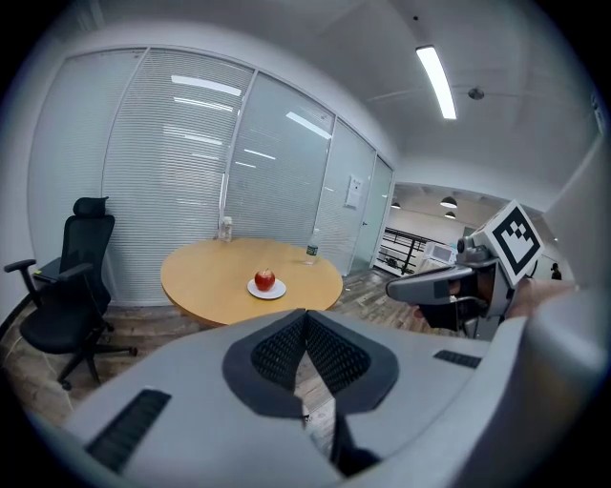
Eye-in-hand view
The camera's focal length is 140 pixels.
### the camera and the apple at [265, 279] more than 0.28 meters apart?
Yep

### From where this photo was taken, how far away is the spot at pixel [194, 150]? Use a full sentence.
The spot at pixel [194, 150] sits 0.8 meters from the camera.

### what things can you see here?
round table, fruit on a plate, bottles, office chair, glass walls, another gripper

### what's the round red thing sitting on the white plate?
an apple

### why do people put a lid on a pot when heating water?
the lid keeps heat in, so the water boils faster.

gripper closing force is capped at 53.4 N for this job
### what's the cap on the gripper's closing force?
the closing force is capped at 53.4 N.

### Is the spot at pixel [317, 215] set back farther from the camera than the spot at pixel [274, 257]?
Yep

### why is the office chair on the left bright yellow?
it isn't yellow, the office chair on the left is black.

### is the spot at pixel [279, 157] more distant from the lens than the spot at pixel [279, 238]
Nope

